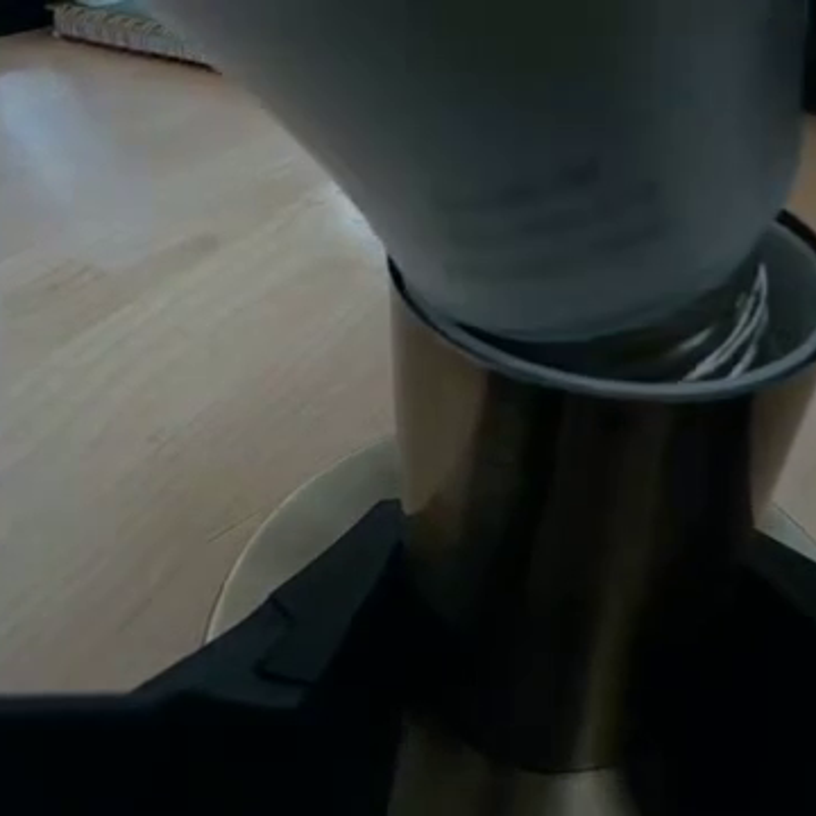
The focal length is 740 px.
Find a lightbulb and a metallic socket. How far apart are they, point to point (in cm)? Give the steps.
Lightbulb: pixel (551, 137), depth ≈ 4.9 cm
Metallic socket: pixel (592, 479), depth ≈ 6.2 cm
Offset across the image ≈ 2.4 cm
Depth offset = 6.2 − 4.9 = 1.3 cm
Total distance = √(offset across the image² + depth offset²) = √(2.4² + 1.3²) = 2.7 cm
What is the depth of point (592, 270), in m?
0.056
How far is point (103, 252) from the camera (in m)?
0.197
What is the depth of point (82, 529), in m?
0.131
